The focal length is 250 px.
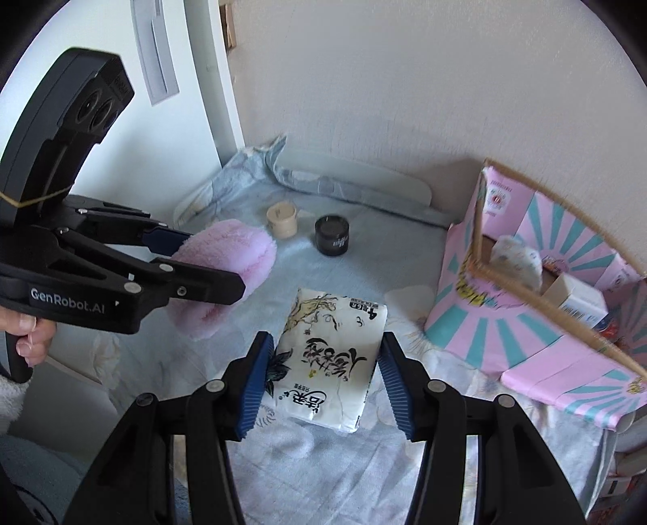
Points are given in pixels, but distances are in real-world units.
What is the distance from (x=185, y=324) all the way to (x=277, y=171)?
266 millimetres

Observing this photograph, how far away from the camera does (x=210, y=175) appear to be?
13.30 inches

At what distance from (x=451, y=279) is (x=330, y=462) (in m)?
0.146

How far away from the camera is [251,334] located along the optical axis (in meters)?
0.187

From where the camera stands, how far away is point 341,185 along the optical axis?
0.294 m

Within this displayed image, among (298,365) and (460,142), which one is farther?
(460,142)

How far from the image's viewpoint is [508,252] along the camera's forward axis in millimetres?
181

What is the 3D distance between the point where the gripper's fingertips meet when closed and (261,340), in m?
0.042

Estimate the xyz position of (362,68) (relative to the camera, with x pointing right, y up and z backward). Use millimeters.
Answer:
(39, 211, -186)

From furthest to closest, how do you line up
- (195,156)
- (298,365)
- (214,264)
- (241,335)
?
1. (195,156)
2. (241,335)
3. (214,264)
4. (298,365)

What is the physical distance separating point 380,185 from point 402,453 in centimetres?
27.6

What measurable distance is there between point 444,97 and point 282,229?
0.693 ft

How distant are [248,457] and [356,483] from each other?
73mm

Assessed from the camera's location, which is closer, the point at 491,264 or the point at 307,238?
the point at 491,264

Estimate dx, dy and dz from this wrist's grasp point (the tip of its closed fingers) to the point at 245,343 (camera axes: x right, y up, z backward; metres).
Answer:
(-0.063, -0.017, -0.053)

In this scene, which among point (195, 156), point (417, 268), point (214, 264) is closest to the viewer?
point (214, 264)

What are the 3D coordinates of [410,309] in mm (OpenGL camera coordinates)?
(70, -29, -196)

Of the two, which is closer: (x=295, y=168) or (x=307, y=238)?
(x=307, y=238)

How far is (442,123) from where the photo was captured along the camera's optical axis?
0.628ft

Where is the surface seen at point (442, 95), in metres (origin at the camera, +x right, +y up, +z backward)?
(0.111, 0.169, -0.168)

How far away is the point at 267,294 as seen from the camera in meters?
0.211

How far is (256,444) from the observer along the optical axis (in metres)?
0.134

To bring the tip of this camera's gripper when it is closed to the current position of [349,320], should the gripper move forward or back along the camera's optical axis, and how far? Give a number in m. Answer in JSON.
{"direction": "back", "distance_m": 0.025}

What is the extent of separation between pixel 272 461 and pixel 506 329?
0.552 ft

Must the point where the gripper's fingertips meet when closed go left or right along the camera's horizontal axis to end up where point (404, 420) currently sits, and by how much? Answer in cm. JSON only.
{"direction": "right", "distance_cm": 2.6}

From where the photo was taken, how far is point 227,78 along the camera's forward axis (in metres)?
0.246

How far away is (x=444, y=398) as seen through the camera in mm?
67
